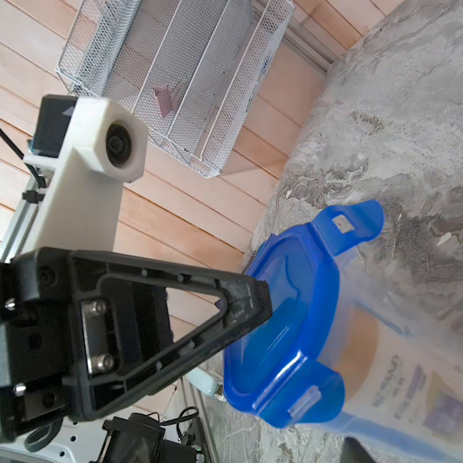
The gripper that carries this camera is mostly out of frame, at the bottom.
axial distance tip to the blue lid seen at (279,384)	0.027m
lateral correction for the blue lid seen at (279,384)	right
